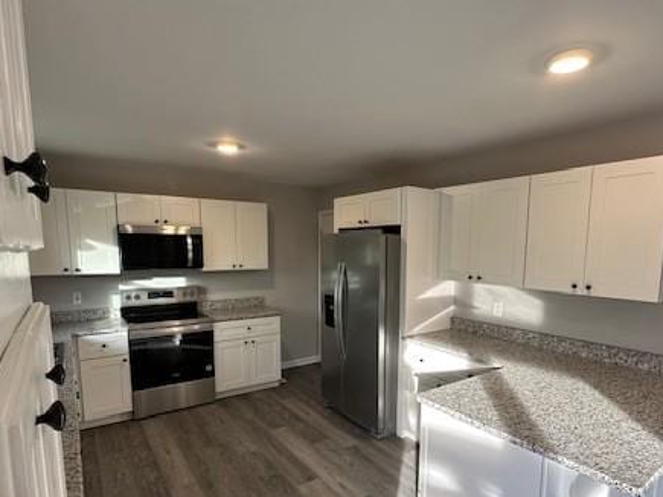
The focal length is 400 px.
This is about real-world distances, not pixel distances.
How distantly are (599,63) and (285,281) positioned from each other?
390 cm

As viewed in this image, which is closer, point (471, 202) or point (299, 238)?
point (471, 202)

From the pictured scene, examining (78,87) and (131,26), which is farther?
(78,87)

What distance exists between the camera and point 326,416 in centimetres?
353

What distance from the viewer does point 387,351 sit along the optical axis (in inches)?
125

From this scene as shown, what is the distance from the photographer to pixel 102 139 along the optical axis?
317 centimetres

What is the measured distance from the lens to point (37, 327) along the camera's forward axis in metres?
0.88

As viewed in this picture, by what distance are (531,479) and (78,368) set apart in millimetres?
3445

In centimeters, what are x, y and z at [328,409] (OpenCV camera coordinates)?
(-2, 158, 370)

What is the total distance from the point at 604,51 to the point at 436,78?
687 mm

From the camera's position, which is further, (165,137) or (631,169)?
(165,137)

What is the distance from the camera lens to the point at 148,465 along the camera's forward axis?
2.77 meters

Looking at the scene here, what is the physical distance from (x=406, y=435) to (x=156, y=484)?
1.89 metres

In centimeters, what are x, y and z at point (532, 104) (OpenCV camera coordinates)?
(113, -78, 225)

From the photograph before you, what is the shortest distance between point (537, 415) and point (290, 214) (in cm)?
396

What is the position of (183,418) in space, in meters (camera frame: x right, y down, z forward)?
(-1.35, 1.58, 3.54)

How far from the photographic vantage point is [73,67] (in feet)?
6.42

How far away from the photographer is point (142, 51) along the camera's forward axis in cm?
181

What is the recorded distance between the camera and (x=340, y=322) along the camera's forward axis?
3517mm

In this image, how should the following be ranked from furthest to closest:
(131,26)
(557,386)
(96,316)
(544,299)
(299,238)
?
(299,238)
(96,316)
(544,299)
(557,386)
(131,26)

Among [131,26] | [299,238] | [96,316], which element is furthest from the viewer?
[299,238]

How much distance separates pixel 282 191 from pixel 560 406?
13.2 feet

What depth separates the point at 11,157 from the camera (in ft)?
1.77
